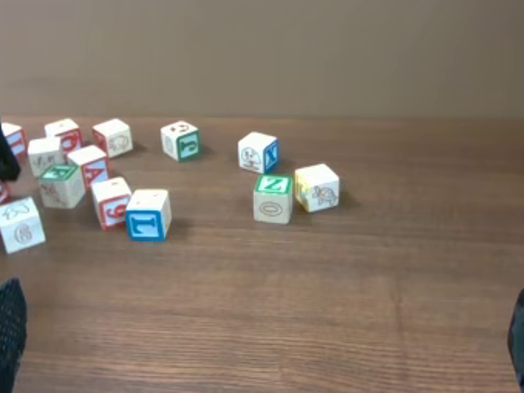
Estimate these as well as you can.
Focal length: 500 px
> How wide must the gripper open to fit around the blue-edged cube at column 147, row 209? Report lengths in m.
0.036 metres
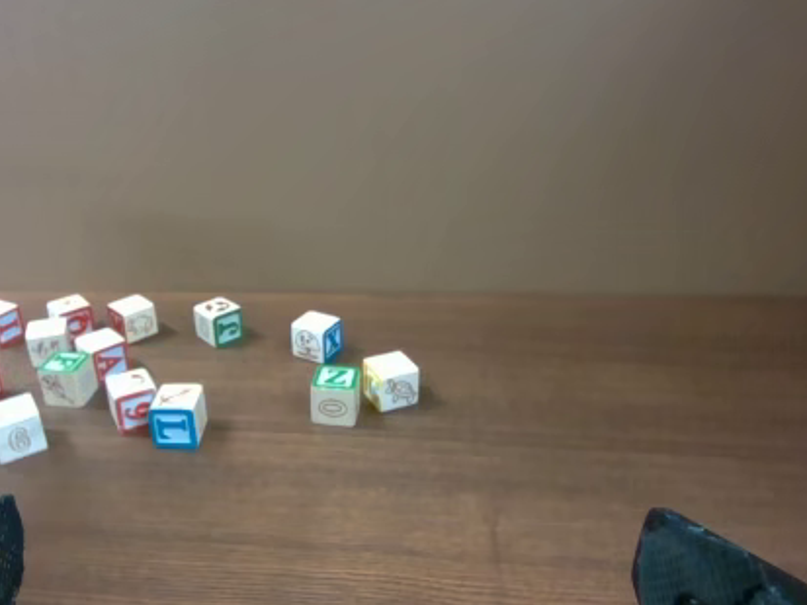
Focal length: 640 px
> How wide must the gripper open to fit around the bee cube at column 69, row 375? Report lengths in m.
0.037 metres
